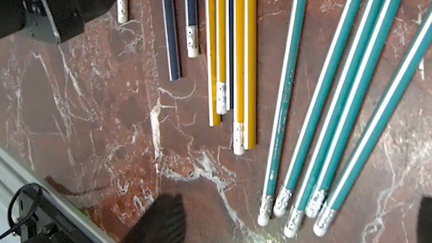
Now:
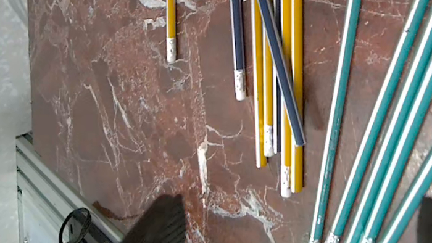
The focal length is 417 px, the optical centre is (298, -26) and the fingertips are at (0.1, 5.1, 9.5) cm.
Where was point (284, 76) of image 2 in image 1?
[237, 30]
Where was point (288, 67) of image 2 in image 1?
[241, 20]
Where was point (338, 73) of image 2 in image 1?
[291, 22]
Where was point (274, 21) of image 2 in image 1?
out of view
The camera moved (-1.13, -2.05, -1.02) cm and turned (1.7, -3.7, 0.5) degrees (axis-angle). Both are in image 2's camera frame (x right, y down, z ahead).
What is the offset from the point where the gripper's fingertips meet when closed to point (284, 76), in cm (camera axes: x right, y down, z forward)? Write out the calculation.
Same point in image 1: (237, 30)
Lens distortion: small
Without the rotation = (237, 30) rotated by (-1.7, 3.7, -0.5) degrees = (265, 43)
Disparity in y = 43 - 76 = -33 px
Pixels from centre = 43 - (-26) = 69 px
Depth = (focal length * move down - pixels from centre * move ahead) / disparity = (417 * (-2.05) - 69 * (-1.02)) / (-33) = (-854.85 - (-70.38)) / (-33) = -784.47 / (-33) = 23.8 cm
Right of the camera ~ -0.8 cm
Down from the camera ~ 5.5 cm
From the fingertips = (right, down, depth) - fingertips = (-0.8, 5.5, 23.8) - (0.1, 5.1, 9.5) = (-0.9, 0.4, 14.3) cm
Between the fingers? no
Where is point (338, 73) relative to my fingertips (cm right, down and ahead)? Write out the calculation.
Same point in image 1: (291, 22)
Lens distortion: small, but non-square pixels can throw off triangulation
Depth ~ 22.9 cm
Right of the camera ~ 2.2 cm
Down from the camera ~ 5.1 cm
From the fingertips = (right, down, depth) - fingertips = (2.2, 5.1, 22.9) - (0.1, 5.1, 9.5) = (2.1, 0.0, 13.4) cm
Between the fingers? no
